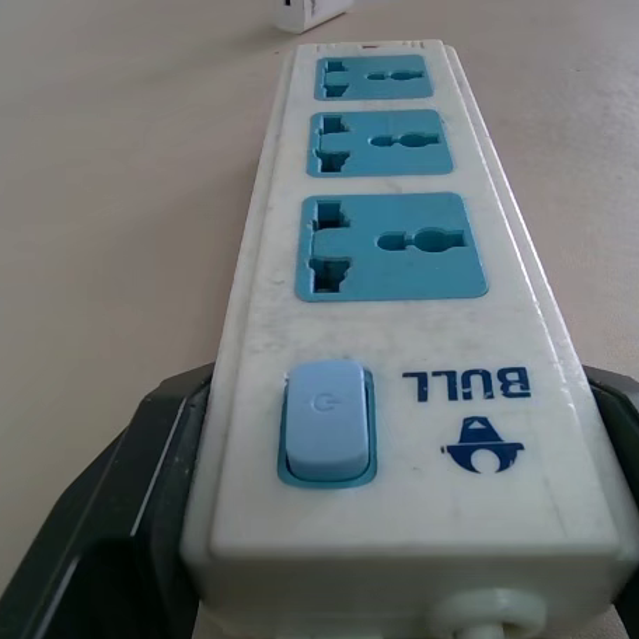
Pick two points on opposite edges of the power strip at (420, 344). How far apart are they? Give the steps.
Real size: about 5.8 cm
Endpoints: (203, 428), (551, 295)
Apparent size = sqrt((551 - 203)^2 + (428 - 295)^2) = 373 px
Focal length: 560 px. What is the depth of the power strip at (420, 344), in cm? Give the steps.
Distance = focal length * real size / apparent size = 560 * 5.8 / 373 = 8.7 cm
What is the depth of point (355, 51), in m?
0.171
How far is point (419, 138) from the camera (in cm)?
13.0
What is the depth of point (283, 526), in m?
0.065
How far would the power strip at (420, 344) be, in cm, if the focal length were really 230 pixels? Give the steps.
Distance = focal length * real size / apparent size = 230 * 5.8 / 373 = 3.6 cm
